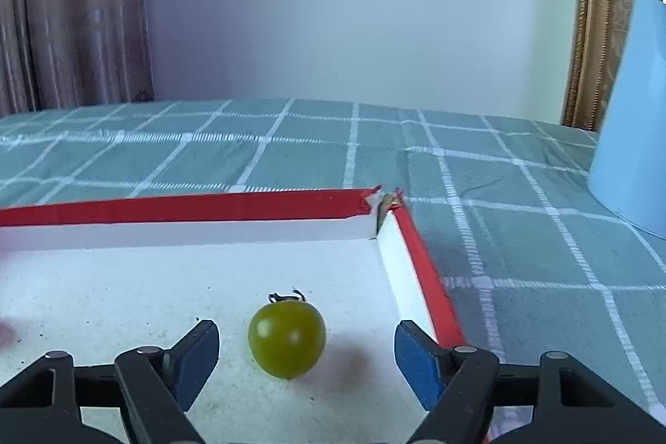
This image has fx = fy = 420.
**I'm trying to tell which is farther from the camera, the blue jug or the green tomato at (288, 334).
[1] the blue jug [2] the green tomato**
[1]

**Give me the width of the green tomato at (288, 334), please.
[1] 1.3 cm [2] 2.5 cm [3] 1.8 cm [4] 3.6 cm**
[4]

